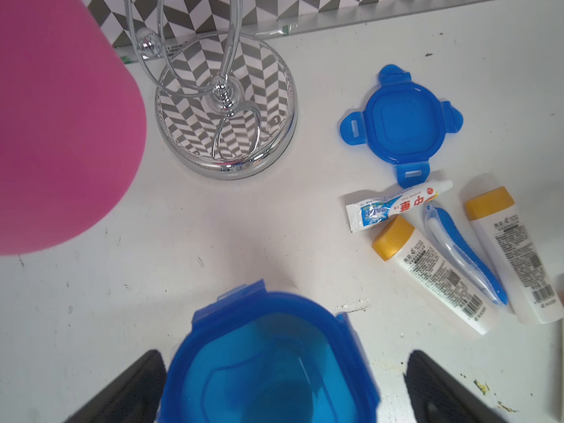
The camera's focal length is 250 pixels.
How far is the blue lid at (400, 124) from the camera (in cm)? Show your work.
Real size ≈ 8.3 cm
Opposite edges: (369, 100), (435, 152)
Size in pixels = √((435 − 369)² + (152 − 100)²) = 84 px
Depth = focal length × real size / size in pixels = 250 × 8.3 / 84 = 24.7 cm
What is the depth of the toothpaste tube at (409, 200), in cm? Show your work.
Real size ≈ 10.1 cm
Opposite edges: (348, 219), (449, 189)
Size in pixels = √((449 − 348)² + (219 − 189)²) = 105 px
Depth = focal length × real size / size in pixels = 250 × 10.1 / 105 = 24.0 cm
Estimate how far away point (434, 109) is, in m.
0.260
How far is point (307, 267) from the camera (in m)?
0.249
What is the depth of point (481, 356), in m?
0.237
